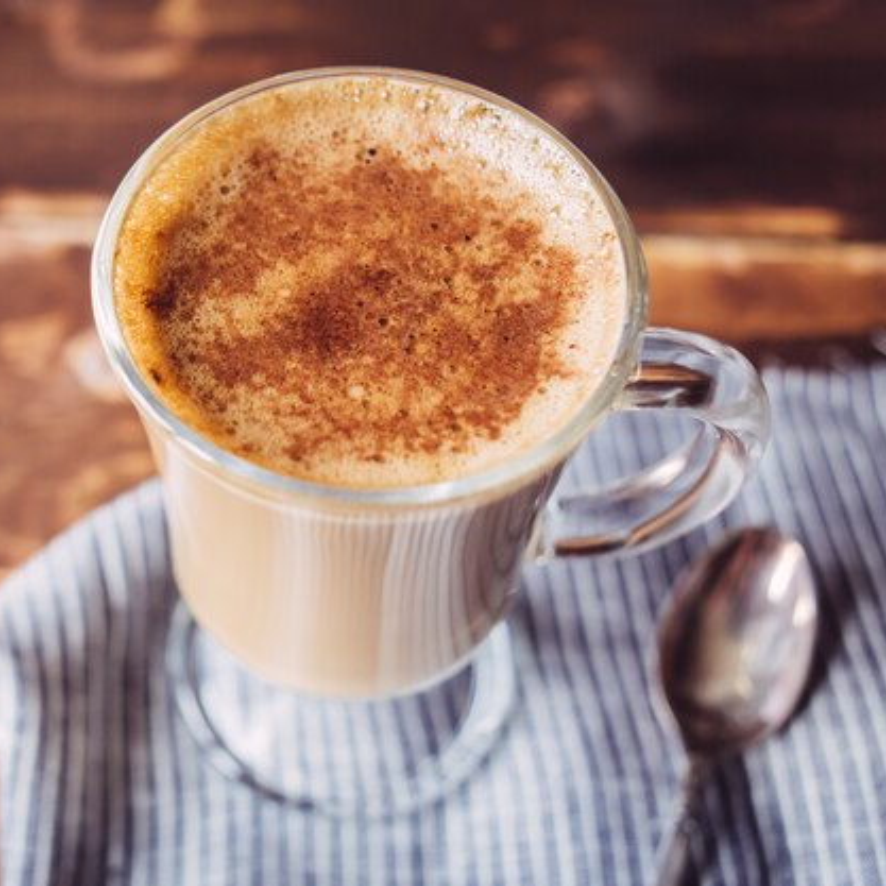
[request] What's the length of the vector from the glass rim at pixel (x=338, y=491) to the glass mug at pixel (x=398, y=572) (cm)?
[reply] Roughly 3.2 centimeters.
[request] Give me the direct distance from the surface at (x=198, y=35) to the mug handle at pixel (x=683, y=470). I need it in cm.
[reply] Roughly 18.0 centimeters.
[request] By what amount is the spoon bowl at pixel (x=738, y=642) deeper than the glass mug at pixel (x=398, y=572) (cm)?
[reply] Roughly 5.6 centimeters.
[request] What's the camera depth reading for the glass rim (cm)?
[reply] Roughly 32.2 centimeters.
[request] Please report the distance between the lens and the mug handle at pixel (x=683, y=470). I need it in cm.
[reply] Roughly 37.7 centimeters.
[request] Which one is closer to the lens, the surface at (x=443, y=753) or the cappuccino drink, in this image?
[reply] The cappuccino drink.
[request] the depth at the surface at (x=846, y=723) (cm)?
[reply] Roughly 39.5 centimeters.
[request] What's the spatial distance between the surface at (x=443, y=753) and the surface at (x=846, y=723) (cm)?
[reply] Roughly 7.0 centimeters.
